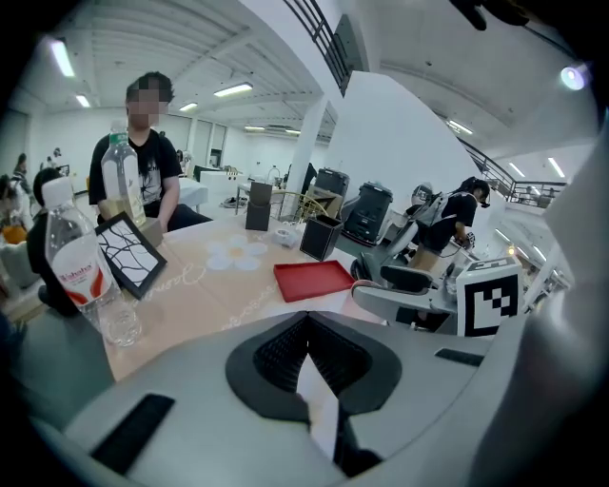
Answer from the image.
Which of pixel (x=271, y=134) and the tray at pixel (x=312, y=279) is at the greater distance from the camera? It's pixel (x=271, y=134).
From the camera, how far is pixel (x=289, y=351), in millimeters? The depth is 78 mm.
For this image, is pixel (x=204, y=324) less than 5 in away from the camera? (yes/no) no
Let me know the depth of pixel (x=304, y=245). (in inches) Estimated at 17.5 in.
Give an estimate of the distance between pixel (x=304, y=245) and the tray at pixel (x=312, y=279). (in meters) I get 0.128 m.
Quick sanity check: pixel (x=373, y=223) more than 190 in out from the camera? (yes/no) no
